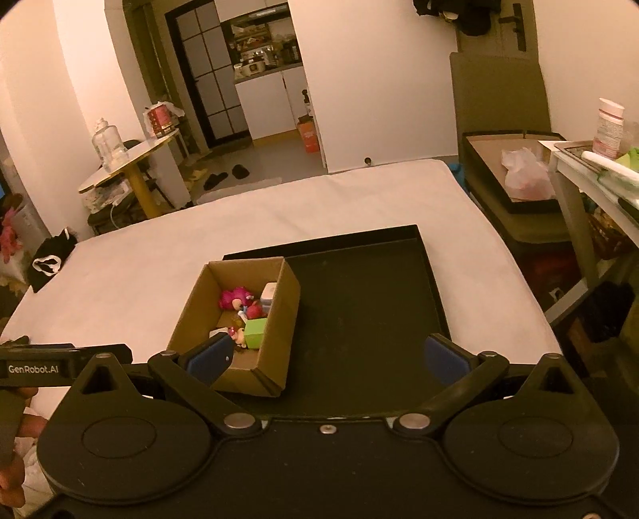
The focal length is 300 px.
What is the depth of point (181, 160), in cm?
288.5
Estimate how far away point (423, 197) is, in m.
0.680
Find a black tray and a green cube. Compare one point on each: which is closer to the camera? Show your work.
Black tray: at (371, 307), depth ≈ 47.0 cm
Green cube: at (254, 330), depth ≈ 41.7 cm
Depths: 41.7 < 47.0
Closer to the camera: green cube
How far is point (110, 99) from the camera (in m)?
1.308
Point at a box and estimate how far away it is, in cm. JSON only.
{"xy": [256, 372], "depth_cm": 32.8}
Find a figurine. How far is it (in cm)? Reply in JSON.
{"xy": [231, 300], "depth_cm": 49.3}
